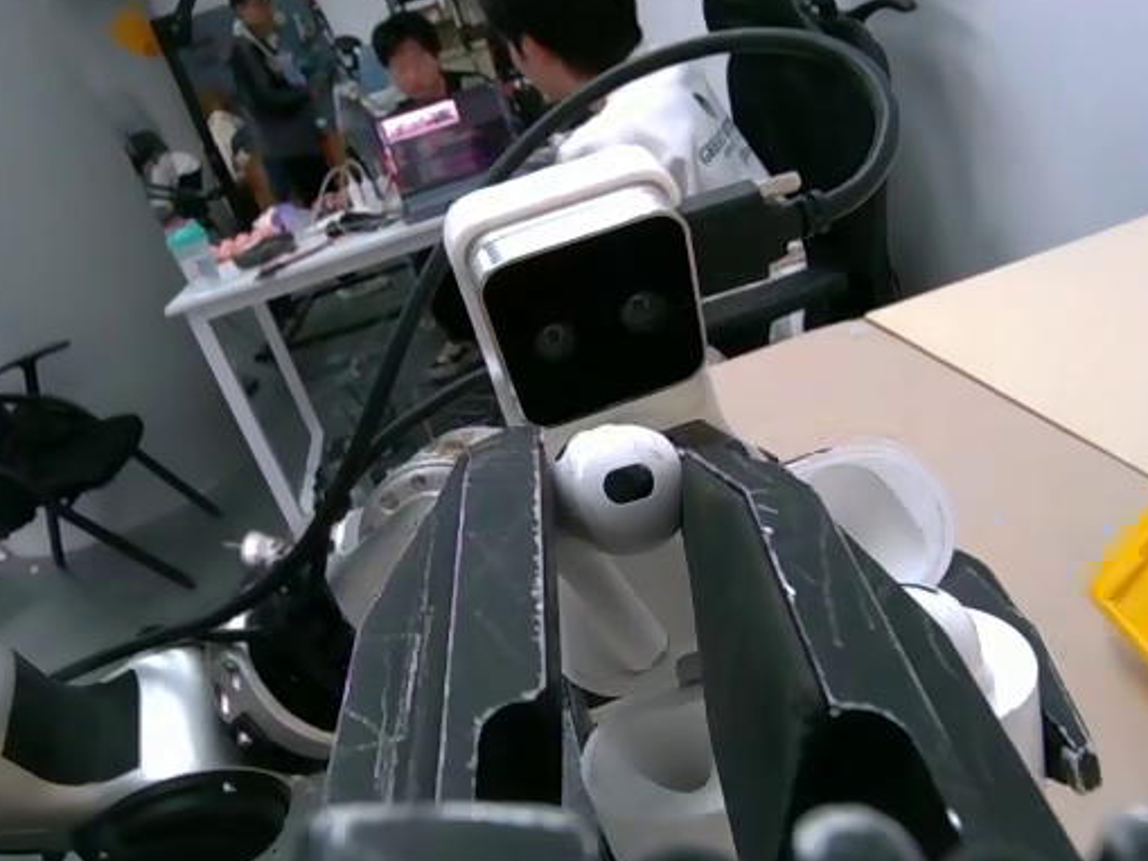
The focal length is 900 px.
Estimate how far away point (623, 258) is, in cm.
15.5
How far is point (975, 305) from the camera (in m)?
0.719
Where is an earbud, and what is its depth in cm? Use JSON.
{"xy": [619, 472], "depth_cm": 9.6}
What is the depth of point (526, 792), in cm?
6.1
